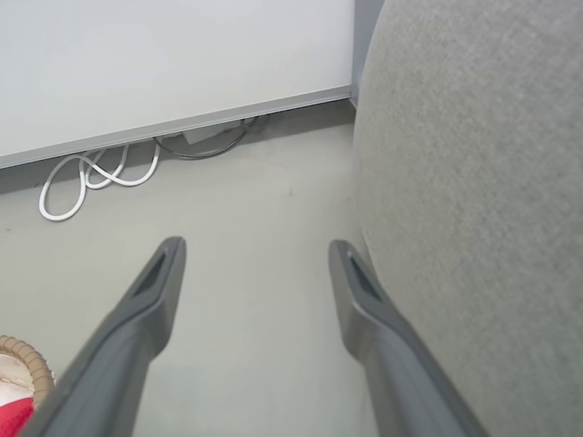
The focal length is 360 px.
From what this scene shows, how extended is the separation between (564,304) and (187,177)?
20.77 inches

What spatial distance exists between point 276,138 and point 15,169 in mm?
483

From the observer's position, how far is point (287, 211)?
498 millimetres

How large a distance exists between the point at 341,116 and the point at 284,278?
0.34 metres

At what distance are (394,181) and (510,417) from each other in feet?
0.42

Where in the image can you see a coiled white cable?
(96, 174)

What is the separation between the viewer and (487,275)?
134 mm

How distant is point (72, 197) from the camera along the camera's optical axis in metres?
0.55

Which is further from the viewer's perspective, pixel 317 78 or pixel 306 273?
pixel 317 78

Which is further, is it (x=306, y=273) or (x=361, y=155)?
(x=306, y=273)

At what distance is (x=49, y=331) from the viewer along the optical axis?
1.286 feet

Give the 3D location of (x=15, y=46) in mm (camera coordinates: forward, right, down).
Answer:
(408, -335, -211)

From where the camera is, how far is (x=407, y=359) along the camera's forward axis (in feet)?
0.23

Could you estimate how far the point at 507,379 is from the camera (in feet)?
0.41

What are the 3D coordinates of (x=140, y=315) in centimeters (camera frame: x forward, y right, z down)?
(7.4, -3.3, 2.1)

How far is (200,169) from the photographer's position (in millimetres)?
576

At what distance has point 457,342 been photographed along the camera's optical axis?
0.16 meters

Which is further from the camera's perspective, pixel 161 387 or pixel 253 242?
pixel 253 242

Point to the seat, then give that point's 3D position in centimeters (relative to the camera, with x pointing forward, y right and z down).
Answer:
(564, 190), at (10.2, 7.3, -0.8)
